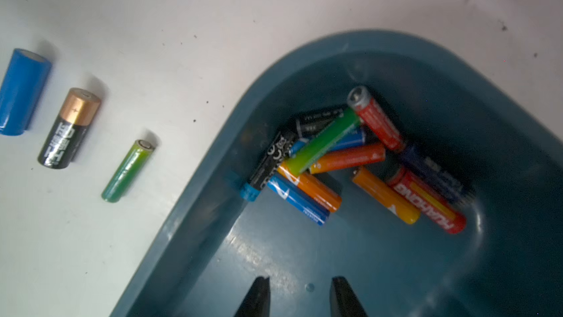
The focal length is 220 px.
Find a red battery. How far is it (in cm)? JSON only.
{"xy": [406, 183], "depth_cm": 12.3}
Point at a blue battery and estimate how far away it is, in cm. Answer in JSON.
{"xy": [286, 190], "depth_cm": 13.0}
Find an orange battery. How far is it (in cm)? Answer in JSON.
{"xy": [364, 178], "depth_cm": 12.8}
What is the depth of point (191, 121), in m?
0.135
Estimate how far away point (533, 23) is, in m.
0.117
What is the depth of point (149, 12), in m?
0.124
